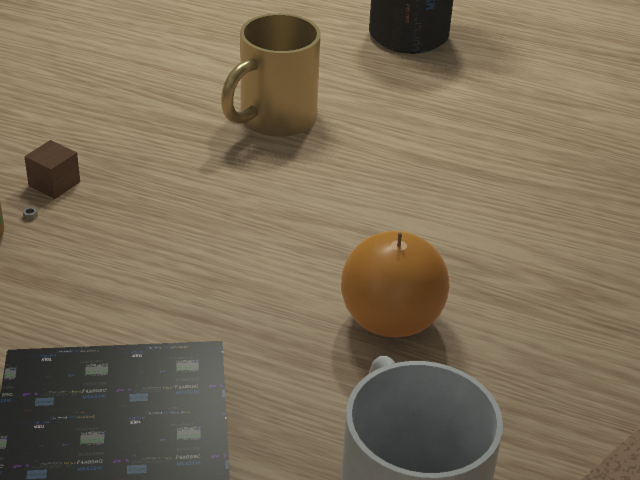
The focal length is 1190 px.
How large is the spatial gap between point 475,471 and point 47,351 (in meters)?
0.312

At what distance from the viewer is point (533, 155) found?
100.1cm

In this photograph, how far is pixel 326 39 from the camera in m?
1.139

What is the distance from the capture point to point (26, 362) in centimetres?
76.4

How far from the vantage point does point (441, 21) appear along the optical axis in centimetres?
110.7

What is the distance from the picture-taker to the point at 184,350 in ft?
2.554

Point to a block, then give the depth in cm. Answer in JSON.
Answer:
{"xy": [52, 169], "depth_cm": 91.2}

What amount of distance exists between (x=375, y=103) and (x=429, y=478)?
523mm

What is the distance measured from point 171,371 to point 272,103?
30.4 centimetres

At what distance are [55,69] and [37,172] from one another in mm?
186

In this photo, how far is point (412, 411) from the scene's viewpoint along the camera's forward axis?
0.672 metres

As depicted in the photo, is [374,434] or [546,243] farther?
[546,243]

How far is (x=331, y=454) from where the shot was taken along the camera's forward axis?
73.9 cm

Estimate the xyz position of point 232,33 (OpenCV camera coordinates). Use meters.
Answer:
(-0.084, -0.197, 1.141)

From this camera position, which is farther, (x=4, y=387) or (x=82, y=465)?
(x=4, y=387)

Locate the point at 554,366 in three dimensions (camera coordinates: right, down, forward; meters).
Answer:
(0.159, 0.086, 0.807)

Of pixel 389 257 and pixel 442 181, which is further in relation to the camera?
pixel 442 181

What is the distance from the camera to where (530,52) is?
113.5cm
